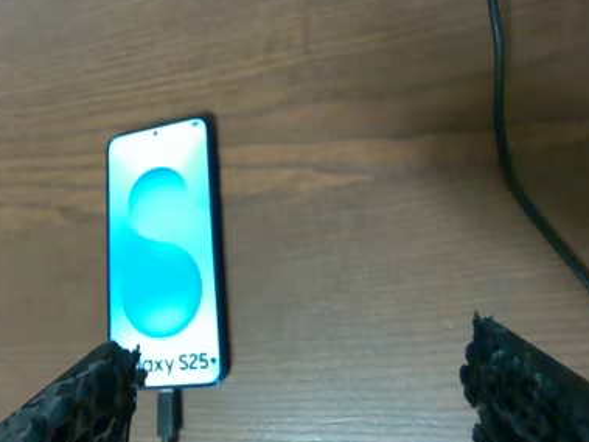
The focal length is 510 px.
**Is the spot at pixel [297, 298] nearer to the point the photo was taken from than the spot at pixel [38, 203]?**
yes

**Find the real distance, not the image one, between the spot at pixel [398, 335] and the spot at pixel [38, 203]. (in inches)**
10 inches

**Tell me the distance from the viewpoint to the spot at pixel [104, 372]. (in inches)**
3 inches

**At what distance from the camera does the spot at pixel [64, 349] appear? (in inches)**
13 inches

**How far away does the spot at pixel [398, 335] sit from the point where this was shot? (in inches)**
10 inches

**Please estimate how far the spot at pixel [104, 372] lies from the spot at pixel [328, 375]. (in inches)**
8 inches

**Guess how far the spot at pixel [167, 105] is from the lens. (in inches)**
13 inches

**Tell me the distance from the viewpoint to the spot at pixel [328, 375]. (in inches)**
11 inches

